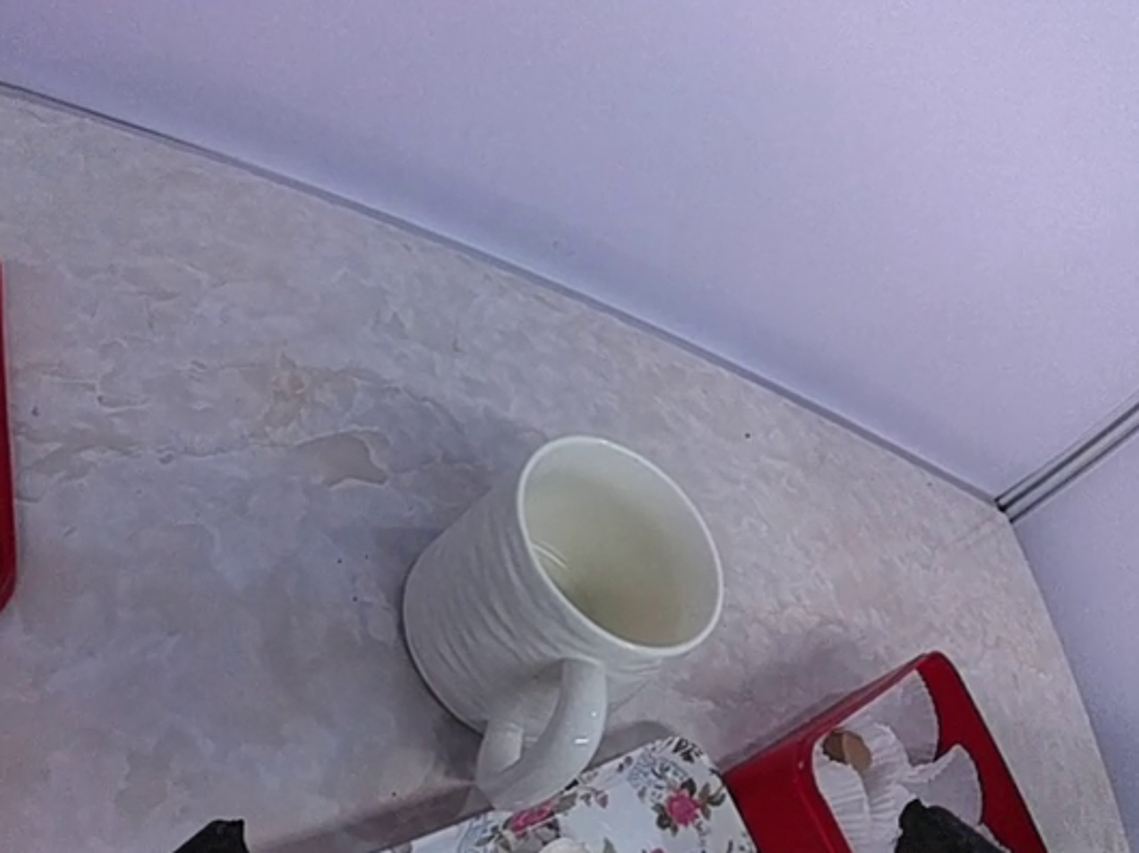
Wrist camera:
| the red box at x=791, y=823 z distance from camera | 11.4 inches |
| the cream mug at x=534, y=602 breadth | 3.3 inches |
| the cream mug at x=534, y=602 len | 4.8 inches |
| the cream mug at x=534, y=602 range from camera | 9.3 inches |
